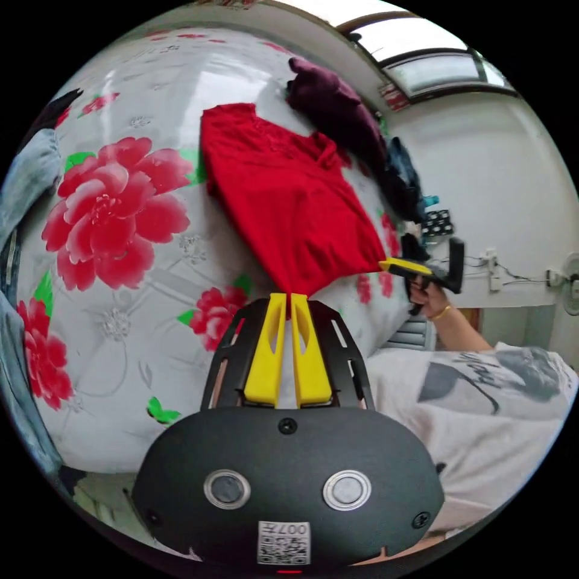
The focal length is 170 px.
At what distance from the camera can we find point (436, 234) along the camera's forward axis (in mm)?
1038

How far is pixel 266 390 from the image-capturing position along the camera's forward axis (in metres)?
0.062

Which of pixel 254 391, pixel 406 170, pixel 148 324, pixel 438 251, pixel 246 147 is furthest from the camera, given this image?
pixel 438 251

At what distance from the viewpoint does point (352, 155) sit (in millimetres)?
454

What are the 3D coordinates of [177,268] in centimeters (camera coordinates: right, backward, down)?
(-12.4, -15.8, -2.8)

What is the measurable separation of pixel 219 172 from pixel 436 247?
5.251ft

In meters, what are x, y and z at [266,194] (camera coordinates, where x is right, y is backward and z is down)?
(-0.035, -0.200, -0.131)

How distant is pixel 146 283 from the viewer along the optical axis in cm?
13.7

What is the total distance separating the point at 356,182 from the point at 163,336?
0.594m

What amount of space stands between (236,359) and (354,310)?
340 millimetres

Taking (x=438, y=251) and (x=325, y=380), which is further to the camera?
(x=438, y=251)

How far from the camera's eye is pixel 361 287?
0.397 m

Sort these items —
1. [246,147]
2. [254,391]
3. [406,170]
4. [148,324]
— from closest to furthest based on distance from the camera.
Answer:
[254,391], [148,324], [246,147], [406,170]

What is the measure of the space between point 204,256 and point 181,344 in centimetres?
10.2

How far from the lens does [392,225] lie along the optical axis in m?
0.627

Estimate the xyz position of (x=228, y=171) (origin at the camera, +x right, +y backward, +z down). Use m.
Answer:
(-0.085, -0.183, -0.164)

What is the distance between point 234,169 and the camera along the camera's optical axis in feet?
0.623

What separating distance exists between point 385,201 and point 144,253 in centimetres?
81.3

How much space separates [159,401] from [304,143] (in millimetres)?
476

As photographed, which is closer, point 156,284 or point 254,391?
point 254,391

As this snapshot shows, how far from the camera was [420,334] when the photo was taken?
1.230m

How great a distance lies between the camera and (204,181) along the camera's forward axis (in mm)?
172

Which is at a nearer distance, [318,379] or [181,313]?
[318,379]
